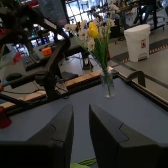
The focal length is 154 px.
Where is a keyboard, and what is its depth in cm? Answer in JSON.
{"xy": [30, 60], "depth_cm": 127.0}
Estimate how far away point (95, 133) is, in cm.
8.5
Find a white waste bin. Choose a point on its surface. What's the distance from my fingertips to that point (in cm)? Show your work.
Where the fingertips would meet: pixel (82, 110), depth ≈ 10.9 cm
White waste bin: pixel (137, 41), depth ≈ 284.6 cm
Ahead = object depth − fingertip depth = 284.6 − 10.9 = 273.7 cm
Right of the fingertips ≈ 129.4 cm
Down from the fingertips ≈ -81.1 cm
Straight-line distance = √(ahead² + right² + down²) = √(273.7² + 129.4² + (-81.1)²) = 313.4 cm
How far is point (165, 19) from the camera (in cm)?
455.7
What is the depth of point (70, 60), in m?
3.787
